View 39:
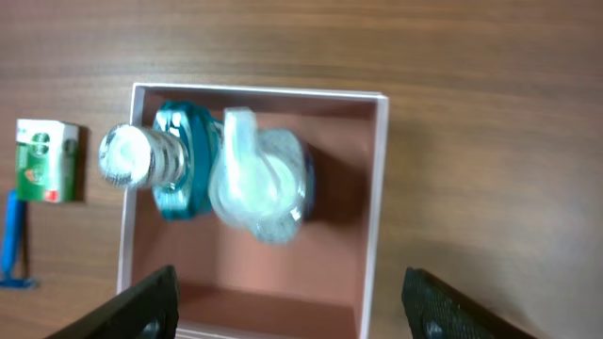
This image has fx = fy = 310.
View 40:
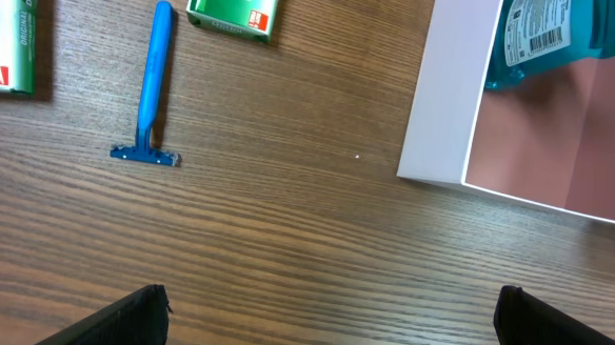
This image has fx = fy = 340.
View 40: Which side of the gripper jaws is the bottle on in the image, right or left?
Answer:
Right
